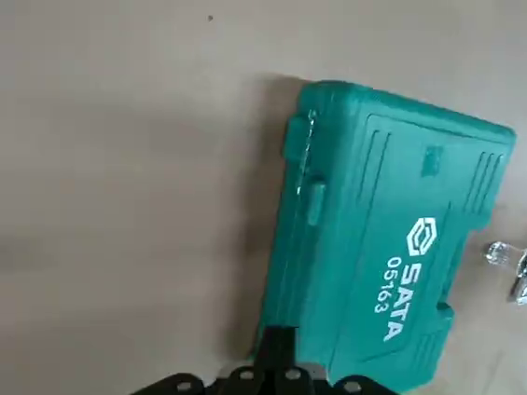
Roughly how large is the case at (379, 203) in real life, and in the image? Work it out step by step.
True size: about 26.4 cm
Edges: (329, 373), (411, 99)
Apparent size = sqrt((411 - 329)^2 + (373 - 99)^2) = 286 px
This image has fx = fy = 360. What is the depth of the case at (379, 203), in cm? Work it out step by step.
Depth = focal length * true size / apparent size = 360 * 26.4 / 286 = 33.2 cm
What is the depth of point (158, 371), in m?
0.330
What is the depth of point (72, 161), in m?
0.236
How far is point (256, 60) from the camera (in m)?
0.285
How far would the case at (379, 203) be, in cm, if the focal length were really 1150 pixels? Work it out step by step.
Depth = focal length * true size / apparent size = 1150 * 26.4 / 286 = 106.2 cm
